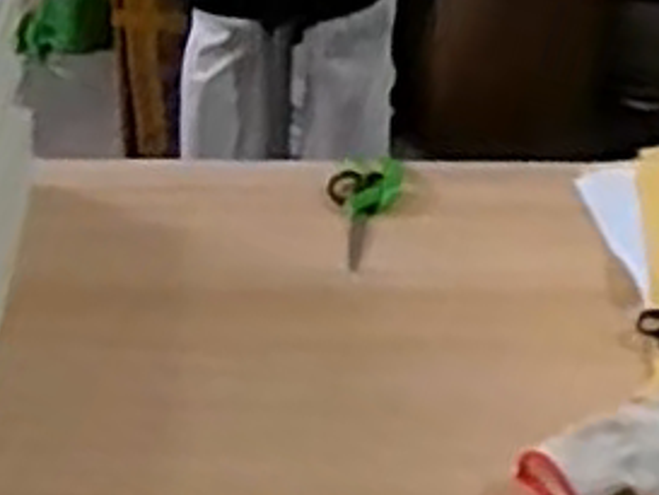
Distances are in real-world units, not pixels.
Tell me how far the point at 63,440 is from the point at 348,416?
22.3 centimetres

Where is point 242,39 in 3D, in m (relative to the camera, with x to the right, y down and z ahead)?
(-0.169, -0.404, 2.756)

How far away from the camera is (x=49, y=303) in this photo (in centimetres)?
121.3

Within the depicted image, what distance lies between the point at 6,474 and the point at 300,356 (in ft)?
0.863

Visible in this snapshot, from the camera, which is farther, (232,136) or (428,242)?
(232,136)

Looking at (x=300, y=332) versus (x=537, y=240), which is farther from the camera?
(x=537, y=240)

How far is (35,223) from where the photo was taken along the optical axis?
1356 mm

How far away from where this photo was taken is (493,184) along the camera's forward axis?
1.442 m

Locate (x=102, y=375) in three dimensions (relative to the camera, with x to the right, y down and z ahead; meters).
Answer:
(-0.181, 0.102, 1.128)

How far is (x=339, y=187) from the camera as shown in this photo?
1424 mm

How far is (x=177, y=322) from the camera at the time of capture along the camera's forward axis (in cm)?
119.0

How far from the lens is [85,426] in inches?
42.92

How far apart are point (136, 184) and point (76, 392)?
13.85 inches

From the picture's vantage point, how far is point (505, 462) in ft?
3.585

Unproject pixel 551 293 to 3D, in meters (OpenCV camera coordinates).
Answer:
(0.193, 0.040, 1.273)

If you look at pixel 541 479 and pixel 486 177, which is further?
pixel 486 177

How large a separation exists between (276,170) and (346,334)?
29.8 cm

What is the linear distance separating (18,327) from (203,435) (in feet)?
0.683

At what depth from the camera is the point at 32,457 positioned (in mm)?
1064

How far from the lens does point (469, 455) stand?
3.600 feet

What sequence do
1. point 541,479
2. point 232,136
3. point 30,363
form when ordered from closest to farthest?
point 541,479 < point 30,363 < point 232,136

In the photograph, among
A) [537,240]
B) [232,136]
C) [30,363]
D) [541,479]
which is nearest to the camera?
[541,479]

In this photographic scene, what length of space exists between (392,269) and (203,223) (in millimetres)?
185
